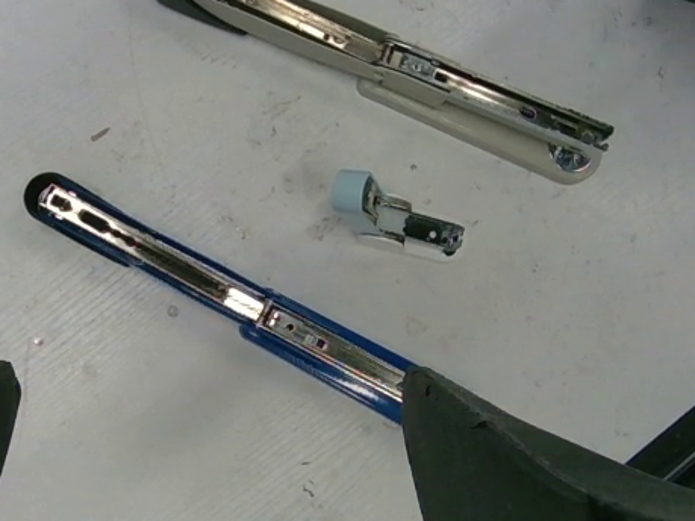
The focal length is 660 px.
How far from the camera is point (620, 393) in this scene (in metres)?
0.43

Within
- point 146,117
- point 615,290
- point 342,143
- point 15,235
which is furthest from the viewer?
point 615,290

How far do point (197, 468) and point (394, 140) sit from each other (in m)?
0.23

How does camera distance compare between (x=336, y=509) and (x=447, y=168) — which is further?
(x=447, y=168)

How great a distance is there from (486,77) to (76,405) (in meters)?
0.30

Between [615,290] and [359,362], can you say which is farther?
[615,290]

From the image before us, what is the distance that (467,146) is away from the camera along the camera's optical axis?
0.42 meters

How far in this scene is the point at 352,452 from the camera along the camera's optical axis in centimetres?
38.4

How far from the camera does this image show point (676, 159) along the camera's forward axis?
1.487ft

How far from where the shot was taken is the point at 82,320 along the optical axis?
0.35 m

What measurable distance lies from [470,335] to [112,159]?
23.5cm

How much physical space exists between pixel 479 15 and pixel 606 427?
0.863 ft

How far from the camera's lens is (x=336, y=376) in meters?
0.37

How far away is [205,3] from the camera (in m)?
0.37

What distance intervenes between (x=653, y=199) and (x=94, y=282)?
0.34 meters

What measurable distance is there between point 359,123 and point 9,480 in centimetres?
29.0

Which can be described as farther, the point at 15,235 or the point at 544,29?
the point at 544,29

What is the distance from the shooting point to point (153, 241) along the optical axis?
1.129ft

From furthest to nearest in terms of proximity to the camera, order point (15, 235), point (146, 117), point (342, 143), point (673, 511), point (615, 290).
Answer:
point (615, 290) > point (342, 143) > point (146, 117) > point (15, 235) > point (673, 511)

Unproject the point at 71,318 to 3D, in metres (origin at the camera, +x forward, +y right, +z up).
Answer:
(0.350, -0.156, -0.033)

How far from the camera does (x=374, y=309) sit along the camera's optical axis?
0.40m

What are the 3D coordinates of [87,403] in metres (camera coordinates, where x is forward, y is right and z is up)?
(0.348, -0.147, -0.081)

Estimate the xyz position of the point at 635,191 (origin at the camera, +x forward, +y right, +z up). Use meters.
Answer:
(0.444, 0.174, 0.041)
